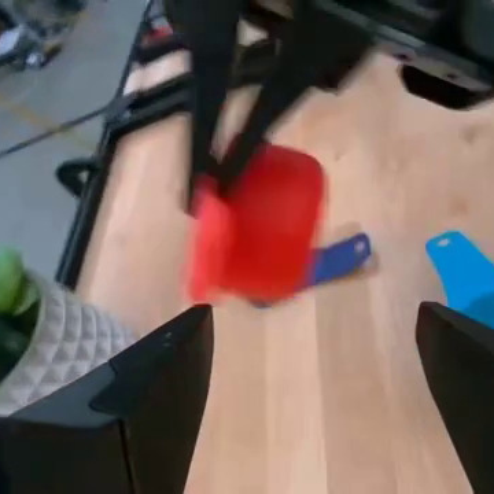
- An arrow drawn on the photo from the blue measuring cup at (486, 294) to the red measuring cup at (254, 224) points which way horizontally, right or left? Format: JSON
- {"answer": "left"}
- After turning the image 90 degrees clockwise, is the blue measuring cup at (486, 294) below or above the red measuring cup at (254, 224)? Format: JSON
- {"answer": "below"}
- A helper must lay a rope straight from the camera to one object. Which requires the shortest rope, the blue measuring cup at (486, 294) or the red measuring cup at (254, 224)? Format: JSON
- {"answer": "the red measuring cup"}
